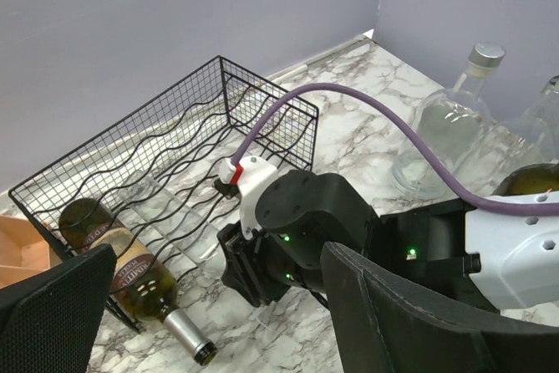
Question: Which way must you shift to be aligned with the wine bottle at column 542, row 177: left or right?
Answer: right

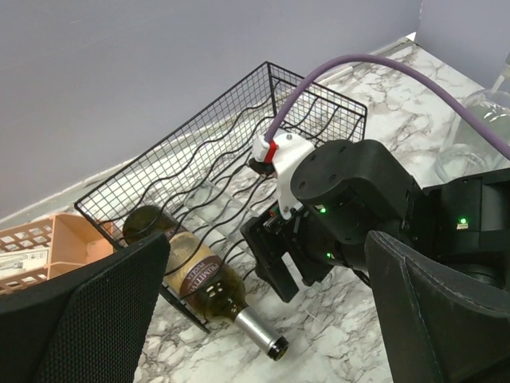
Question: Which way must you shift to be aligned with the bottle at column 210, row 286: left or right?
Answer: left

